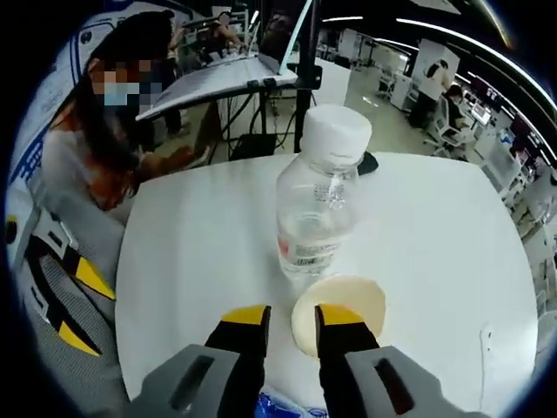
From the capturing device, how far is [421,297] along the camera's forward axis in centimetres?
19.0

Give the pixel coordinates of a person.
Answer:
(91, 131)

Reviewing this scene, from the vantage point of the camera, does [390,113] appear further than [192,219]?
Yes

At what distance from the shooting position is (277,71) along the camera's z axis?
8.19 inches

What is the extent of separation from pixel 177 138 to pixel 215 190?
6.718 ft

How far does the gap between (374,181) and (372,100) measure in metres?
3.630

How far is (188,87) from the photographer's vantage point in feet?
0.761

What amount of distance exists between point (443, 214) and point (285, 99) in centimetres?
268.5

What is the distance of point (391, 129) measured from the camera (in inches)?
81.03

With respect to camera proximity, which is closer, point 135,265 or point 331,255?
point 331,255

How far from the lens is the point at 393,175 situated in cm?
32.6

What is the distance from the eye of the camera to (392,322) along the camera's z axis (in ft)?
0.571

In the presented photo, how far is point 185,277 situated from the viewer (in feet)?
0.646

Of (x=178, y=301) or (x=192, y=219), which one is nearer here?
(x=178, y=301)

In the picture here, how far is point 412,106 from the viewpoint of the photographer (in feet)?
7.559

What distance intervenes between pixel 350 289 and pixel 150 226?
0.290 metres

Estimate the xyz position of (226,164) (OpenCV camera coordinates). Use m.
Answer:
(-0.112, -0.100, 0.315)

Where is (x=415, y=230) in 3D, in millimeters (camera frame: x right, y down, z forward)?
(213, 19, 253)

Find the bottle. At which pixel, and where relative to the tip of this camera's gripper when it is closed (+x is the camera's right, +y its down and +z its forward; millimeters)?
[315,205], offset (4, -63, -30)
